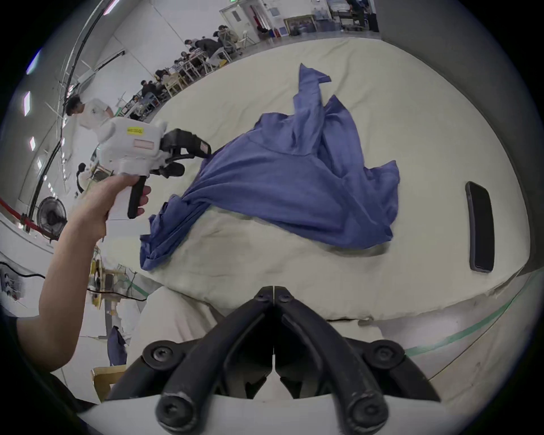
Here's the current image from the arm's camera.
- viewer distance to pixel (x=232, y=90): 20 inches.
- range to pixel (x=358, y=144): 10 inches.
- distance from camera to pixel (x=349, y=104): 11 inches.
- closest to lens, pixel (x=212, y=103) or pixel (x=220, y=112): Pixel (x=220, y=112).
